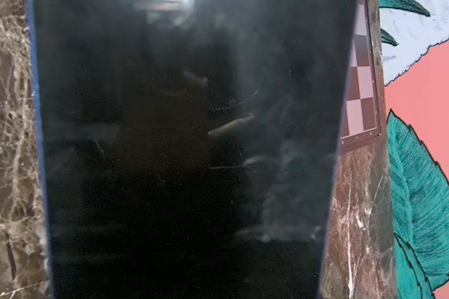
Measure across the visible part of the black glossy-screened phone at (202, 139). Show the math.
Actual size ≈ 6.9 cm
Edge pixels: (39, 139), (337, 139)
Size in the image = 337 - 39 = 298 px
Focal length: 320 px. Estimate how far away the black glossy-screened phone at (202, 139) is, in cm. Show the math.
Distance = focal length · actual size / size in the image = 320 · 6.9 / 298 = 7.4 cm
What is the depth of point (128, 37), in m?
0.07
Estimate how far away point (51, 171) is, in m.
0.07
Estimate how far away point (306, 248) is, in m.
0.08
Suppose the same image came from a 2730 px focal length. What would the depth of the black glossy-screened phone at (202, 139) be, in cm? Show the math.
Distance = focal length · actual size / size in the image = 2730 · 6.9 / 298 = 63.2 cm
